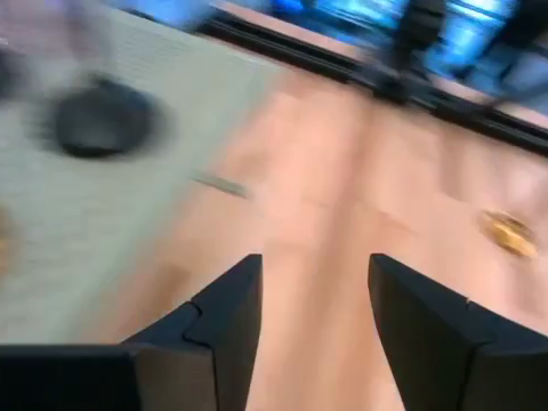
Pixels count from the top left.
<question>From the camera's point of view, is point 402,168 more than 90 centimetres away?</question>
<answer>nope</answer>
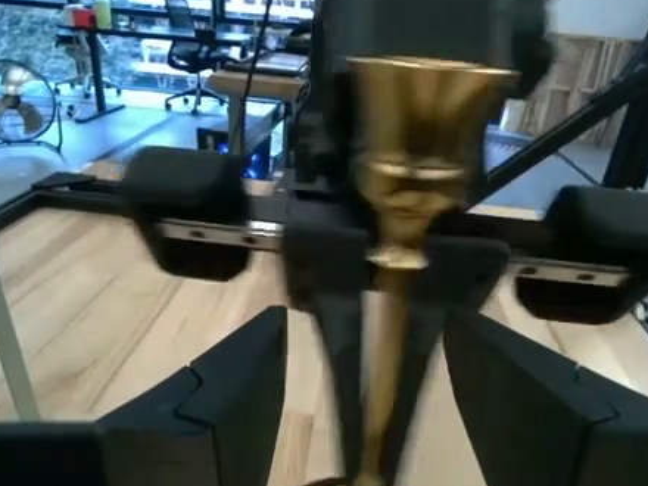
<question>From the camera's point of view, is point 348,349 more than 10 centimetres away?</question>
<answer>yep</answer>
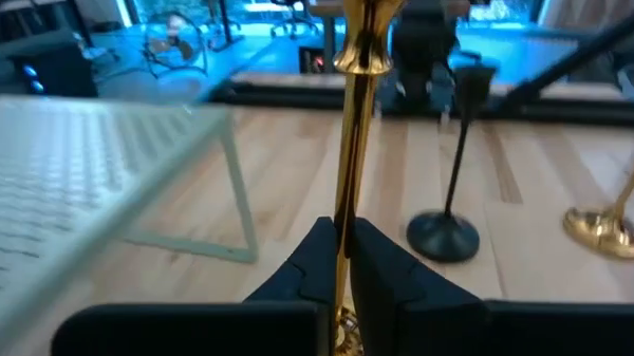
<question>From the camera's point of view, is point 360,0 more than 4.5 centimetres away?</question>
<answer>yep</answer>
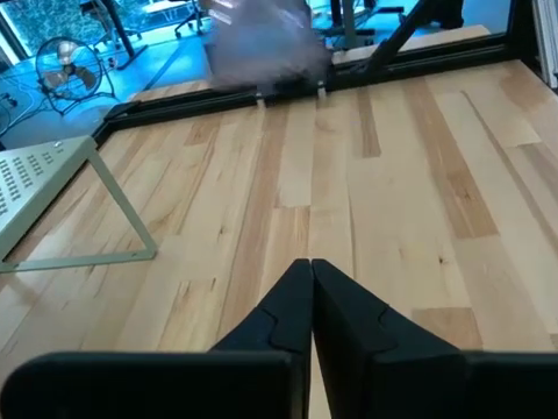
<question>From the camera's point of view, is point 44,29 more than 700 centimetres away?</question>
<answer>nope</answer>
